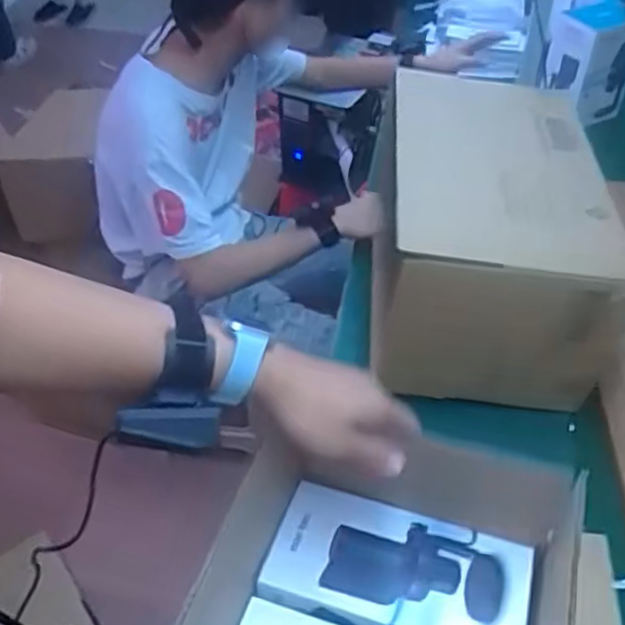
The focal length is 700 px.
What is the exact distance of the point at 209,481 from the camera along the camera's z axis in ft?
5.384

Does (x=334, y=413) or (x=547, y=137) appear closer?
(x=334, y=413)

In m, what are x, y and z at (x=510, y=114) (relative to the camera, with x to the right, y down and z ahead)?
(0.310, -0.310, 1.080)

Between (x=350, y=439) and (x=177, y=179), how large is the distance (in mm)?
695

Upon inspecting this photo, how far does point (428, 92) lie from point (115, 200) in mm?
580

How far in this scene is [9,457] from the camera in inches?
65.73

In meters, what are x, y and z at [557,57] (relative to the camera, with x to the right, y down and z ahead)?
(0.520, -0.540, 1.454)

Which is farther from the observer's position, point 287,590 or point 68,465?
point 68,465

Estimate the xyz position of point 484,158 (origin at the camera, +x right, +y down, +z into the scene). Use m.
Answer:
(0.280, -0.251, 1.122)

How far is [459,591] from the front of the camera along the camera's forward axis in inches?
24.37

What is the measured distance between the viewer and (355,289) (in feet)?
3.853

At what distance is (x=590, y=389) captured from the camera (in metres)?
0.911

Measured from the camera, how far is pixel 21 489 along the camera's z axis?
1667mm

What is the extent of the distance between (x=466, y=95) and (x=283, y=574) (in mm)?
798

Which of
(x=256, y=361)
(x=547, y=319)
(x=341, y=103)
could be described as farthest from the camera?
(x=341, y=103)

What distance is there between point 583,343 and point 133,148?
768 millimetres

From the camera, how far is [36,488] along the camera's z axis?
5.491ft

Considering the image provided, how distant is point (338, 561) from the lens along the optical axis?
64.7 cm

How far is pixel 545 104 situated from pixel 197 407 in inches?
31.17

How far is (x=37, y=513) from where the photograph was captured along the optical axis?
5.459ft

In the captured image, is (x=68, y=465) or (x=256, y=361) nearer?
(x=256, y=361)

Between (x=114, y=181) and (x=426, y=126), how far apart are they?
54.8cm

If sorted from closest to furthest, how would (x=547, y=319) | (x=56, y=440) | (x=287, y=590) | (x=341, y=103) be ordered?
(x=287, y=590), (x=547, y=319), (x=341, y=103), (x=56, y=440)
